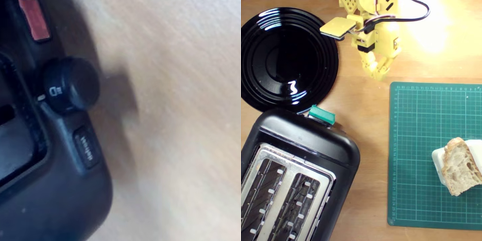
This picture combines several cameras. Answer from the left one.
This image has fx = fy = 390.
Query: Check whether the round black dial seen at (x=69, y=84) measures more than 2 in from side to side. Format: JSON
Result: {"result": false}
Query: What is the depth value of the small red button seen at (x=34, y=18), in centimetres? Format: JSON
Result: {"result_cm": 22.7}
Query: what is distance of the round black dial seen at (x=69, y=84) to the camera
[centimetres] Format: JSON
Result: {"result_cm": 22.7}
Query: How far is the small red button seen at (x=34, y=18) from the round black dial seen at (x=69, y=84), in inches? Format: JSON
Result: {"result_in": 1.7}
